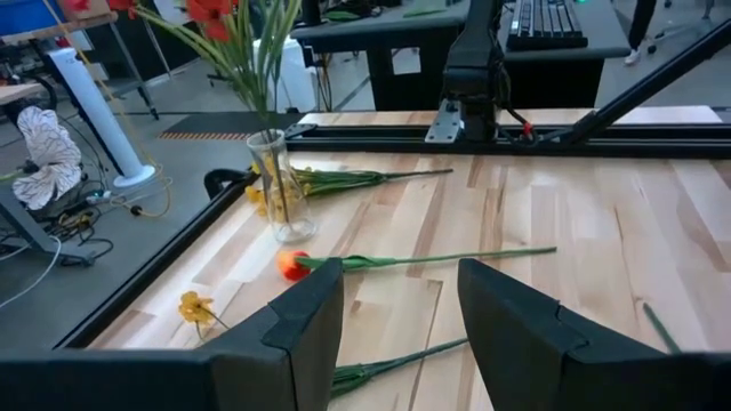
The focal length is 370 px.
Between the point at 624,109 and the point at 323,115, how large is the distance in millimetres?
567

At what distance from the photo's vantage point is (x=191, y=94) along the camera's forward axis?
168.71 inches

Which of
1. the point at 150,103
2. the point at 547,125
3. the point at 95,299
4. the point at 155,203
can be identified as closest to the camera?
the point at 547,125

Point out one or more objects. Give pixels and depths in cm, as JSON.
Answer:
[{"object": "orange bud", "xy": [295, 265], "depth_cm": 41.7}, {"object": "yellow blossom", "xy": [195, 307], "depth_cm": 37.7}]

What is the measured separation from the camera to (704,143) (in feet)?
1.648

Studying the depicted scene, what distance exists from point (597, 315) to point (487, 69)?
345mm

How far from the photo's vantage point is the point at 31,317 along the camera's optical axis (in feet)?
5.522

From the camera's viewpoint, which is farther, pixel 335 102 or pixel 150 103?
pixel 150 103

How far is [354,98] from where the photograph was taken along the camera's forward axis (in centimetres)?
326.0

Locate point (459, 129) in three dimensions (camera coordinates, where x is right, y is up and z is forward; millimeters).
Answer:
(156, 135, 635)

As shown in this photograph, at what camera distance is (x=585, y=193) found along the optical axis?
48.1 cm

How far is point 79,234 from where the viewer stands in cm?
221.3

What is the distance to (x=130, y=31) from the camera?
422.6 centimetres

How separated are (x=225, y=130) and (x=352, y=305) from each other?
3.162m

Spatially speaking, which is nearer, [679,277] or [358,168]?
[679,277]

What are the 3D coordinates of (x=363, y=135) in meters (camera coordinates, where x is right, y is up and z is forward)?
(-0.009, 0.139, 0.702)

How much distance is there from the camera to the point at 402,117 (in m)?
0.763

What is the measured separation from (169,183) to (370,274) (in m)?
2.579
